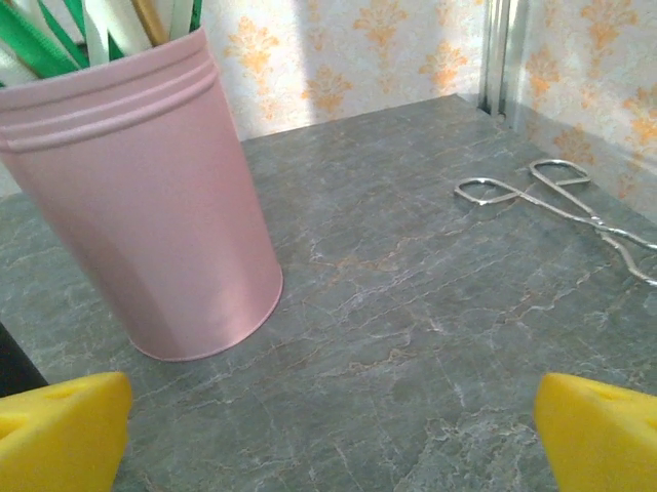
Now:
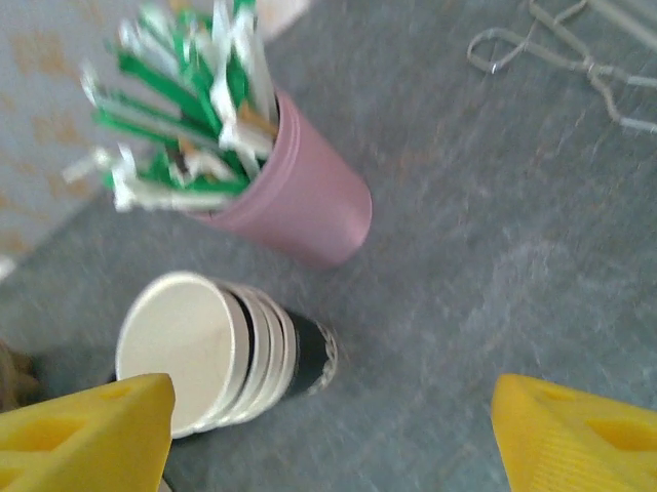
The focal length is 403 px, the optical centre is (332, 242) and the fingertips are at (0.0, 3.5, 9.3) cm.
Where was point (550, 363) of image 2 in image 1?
out of view
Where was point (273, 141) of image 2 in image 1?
[150, 45]
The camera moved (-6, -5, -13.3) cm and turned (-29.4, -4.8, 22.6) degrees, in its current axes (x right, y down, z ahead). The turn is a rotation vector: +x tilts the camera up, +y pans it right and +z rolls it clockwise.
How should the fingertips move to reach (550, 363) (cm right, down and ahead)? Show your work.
Same point in image 1: out of view, so can't triangulate
Depth by eye ≈ 28.6 cm
Right of the camera ≈ 15.7 cm
Down from the camera ≈ 8.7 cm
Offset = (right, down, depth) − fingertips = (15.7, 8.7, 28.6) − (0.0, 3.5, 9.3) = (15.7, 5.2, 19.3) cm
Between the fingers? no
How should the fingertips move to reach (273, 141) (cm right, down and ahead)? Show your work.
Same point in image 1: (150, 45)
Lens distortion: small
Without the rotation = (150, 45) rotated by (29.4, 4.8, -22.6) degrees = (-16, -163)
Disparity in y = -163 − 141 = -304 px
Pixels from centre = -163 − 242 = -405 px
Depth = (focal length × move down − pixels from centre × move ahead) / disparity = (403 × (-5) − (-405) × (-13.3)) / (-304) = (-2015 − 5386.5) / (-304) = -7401.5 / (-304) = 24.3 cm
Right of the camera = (x − centre x) × depth / focal length = (273 − 332) × 24.3 / 403 = -3.6 cm
Down from the camera = (y − centre y) × depth / focal length = (141 − 242) × 24.3 / 403 = -6.1 cm
Offset = (right, down, depth) − fingertips = (-3.6, -6.1, 24.3) − (0.0, 3.5, 9.3) = (-3.6, -9.6, 15.0) cm
Between the fingers? no
